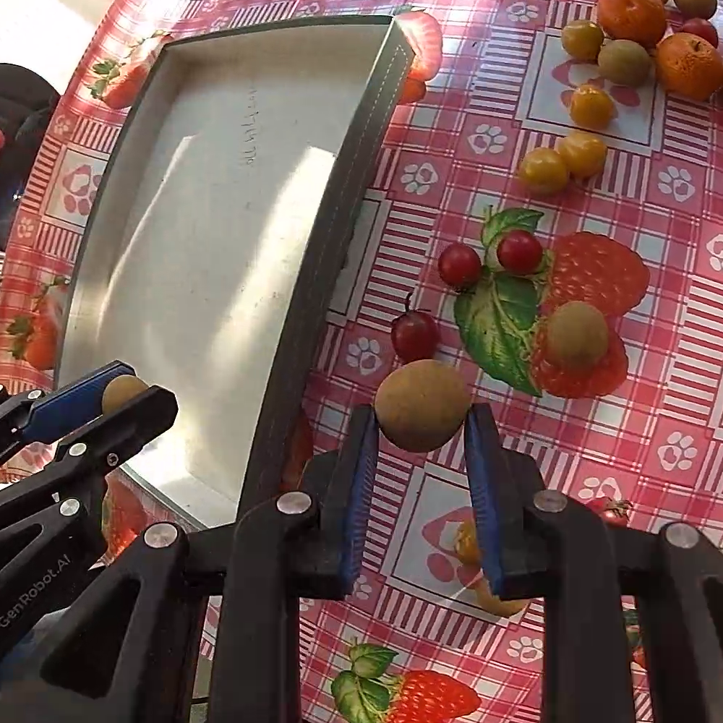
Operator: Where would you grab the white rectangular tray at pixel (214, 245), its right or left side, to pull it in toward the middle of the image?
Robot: Right
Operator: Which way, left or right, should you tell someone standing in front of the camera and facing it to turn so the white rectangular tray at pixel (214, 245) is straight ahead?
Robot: Right
